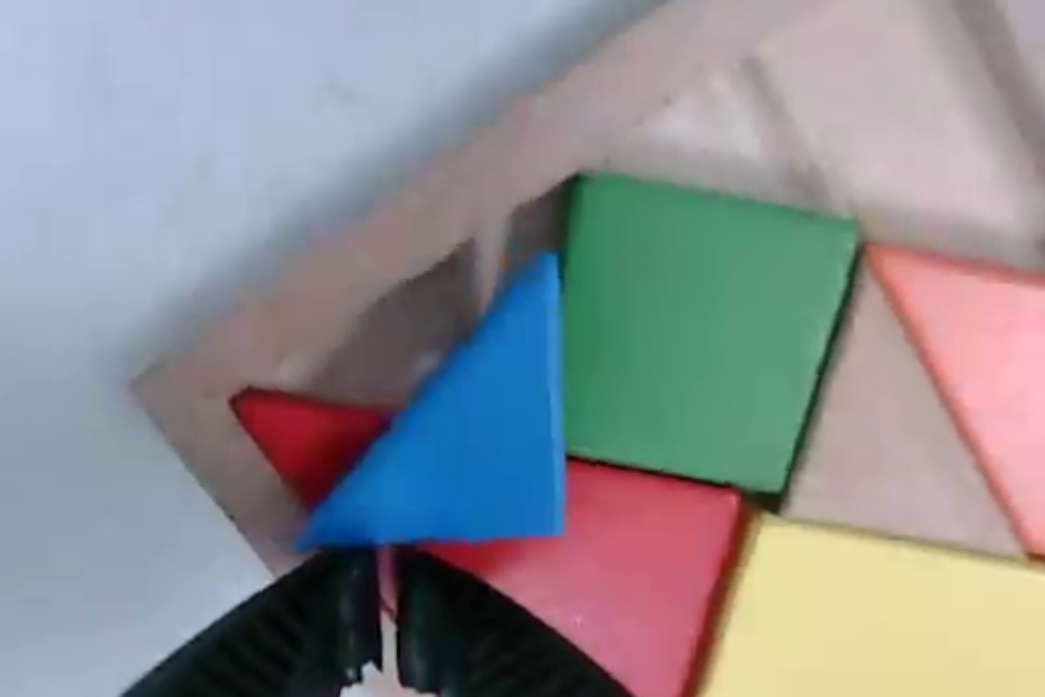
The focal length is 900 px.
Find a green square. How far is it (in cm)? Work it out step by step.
Pixel: (705, 297)
Opposite edges: (666, 471), (720, 194)
Size in the image = sqrt((720 - 666)^2 + (471 - 194)^2) = 282 px
Physical size ≈ 3.4 cm
Distance from the camera = focal length * physical size / size in the image = 900 * 3.4 / 282 = 10.9 cm
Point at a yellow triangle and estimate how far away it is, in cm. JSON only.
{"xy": [873, 657], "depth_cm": 12.3}
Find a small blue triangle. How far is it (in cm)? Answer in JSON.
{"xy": [465, 467], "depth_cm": 11.2}
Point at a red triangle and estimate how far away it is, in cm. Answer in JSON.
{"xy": [629, 583], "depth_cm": 12.1}
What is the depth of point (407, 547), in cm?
12.2
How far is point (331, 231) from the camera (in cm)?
11.6
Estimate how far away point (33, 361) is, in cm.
12.1
